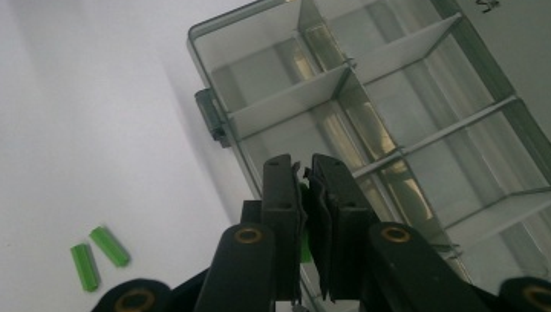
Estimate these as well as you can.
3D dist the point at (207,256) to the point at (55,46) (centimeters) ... 15.8
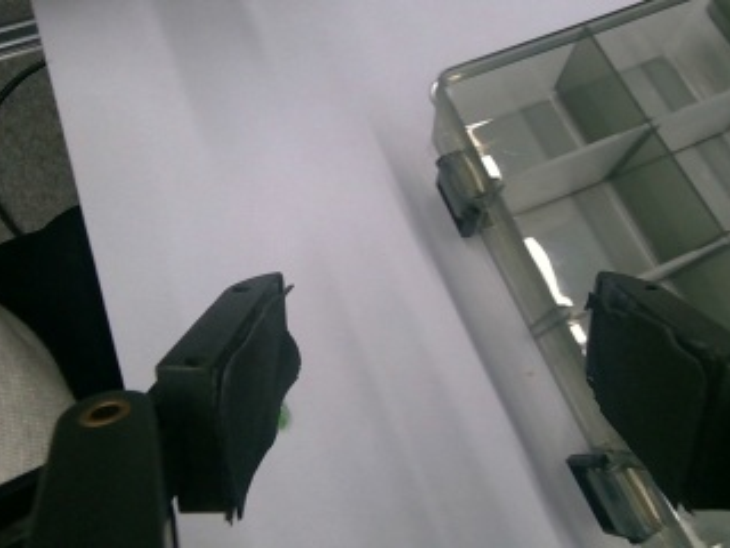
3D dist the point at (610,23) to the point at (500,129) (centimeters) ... 5.8
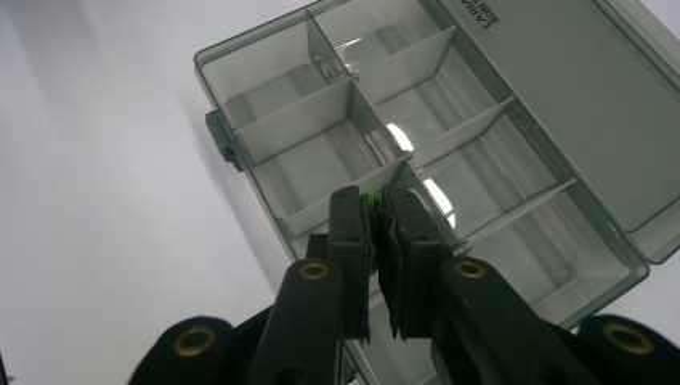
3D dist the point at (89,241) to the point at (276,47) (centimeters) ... 14.8
